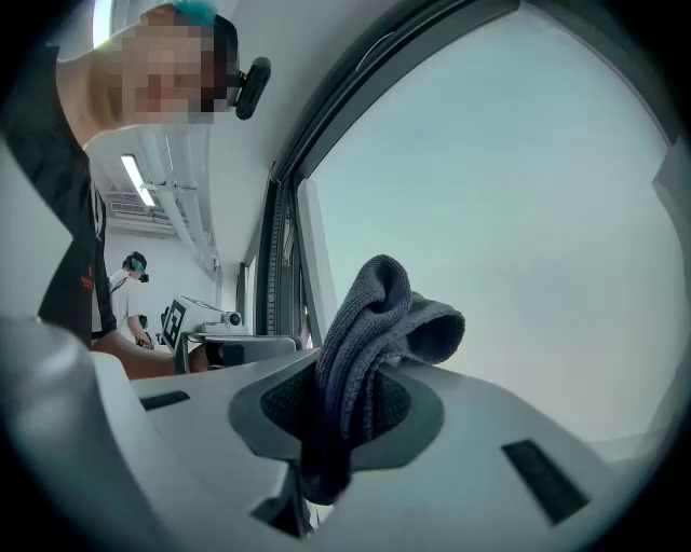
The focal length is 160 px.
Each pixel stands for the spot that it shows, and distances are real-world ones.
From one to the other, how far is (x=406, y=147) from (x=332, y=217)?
25.8 cm

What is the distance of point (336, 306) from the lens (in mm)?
459

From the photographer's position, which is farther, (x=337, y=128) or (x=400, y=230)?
(x=337, y=128)

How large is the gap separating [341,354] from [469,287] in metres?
0.22

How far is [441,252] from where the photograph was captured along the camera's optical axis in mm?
235

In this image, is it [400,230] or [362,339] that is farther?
[400,230]

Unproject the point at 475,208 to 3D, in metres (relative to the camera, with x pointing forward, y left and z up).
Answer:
(0.188, -0.187, 0.090)

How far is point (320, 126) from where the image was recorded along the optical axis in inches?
12.35

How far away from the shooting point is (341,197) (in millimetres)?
409

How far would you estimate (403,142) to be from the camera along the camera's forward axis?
26.0 centimetres

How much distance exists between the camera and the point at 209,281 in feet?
8.79

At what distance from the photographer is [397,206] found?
11.36 inches

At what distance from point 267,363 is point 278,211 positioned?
49.8 centimetres

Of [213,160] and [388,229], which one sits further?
[213,160]

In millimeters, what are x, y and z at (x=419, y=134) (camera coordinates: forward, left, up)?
(232, -138, 253)

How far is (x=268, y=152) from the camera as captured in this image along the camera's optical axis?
0.50m

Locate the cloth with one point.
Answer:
(374, 323)

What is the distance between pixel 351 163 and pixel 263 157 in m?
0.39
